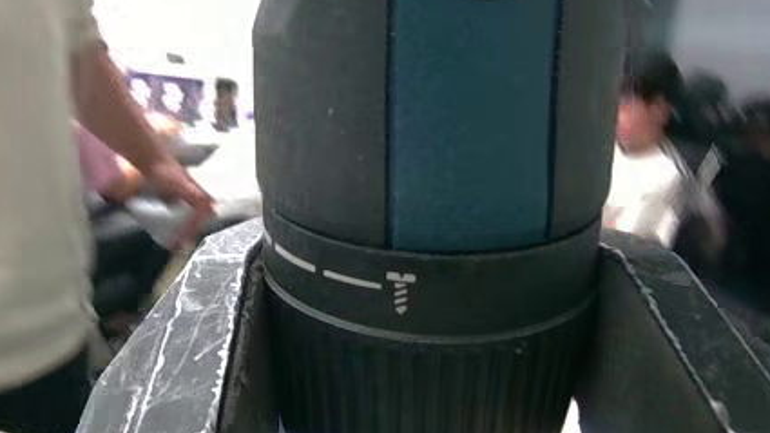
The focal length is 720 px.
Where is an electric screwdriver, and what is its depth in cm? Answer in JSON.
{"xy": [439, 28], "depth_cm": 6.3}
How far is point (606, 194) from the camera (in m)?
0.075
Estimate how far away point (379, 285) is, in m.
0.069
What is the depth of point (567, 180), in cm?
6.9
